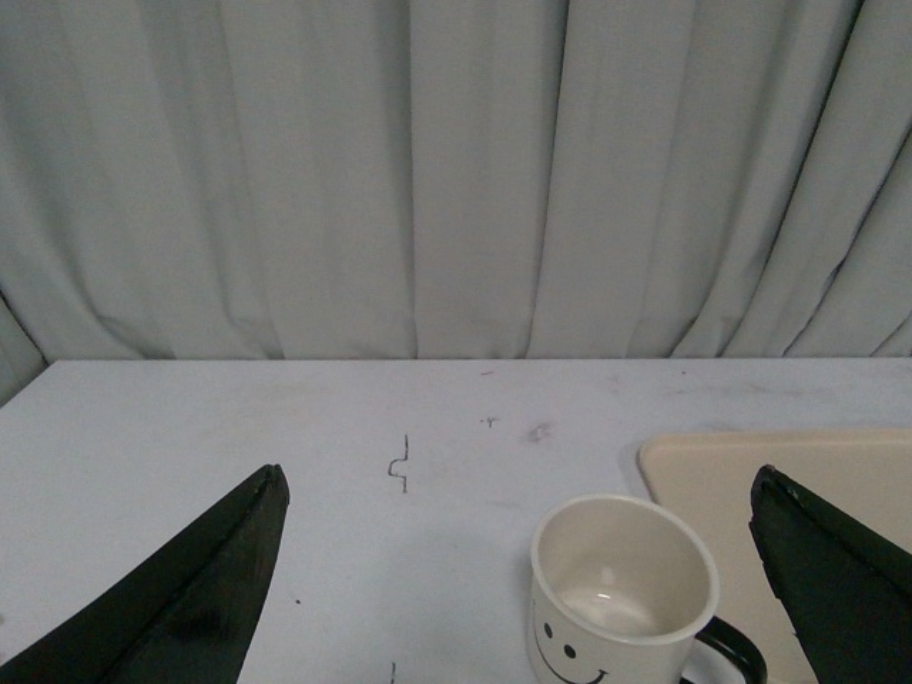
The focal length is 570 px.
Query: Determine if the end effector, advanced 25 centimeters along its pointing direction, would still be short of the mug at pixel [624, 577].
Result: no
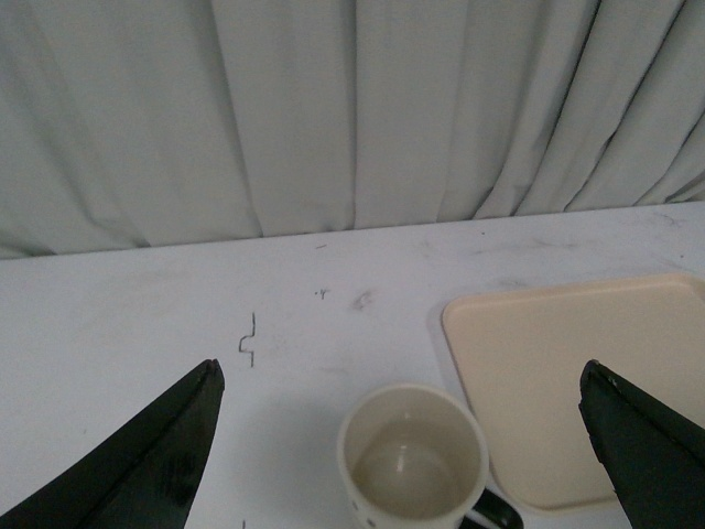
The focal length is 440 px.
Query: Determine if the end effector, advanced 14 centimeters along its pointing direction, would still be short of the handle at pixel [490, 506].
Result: no
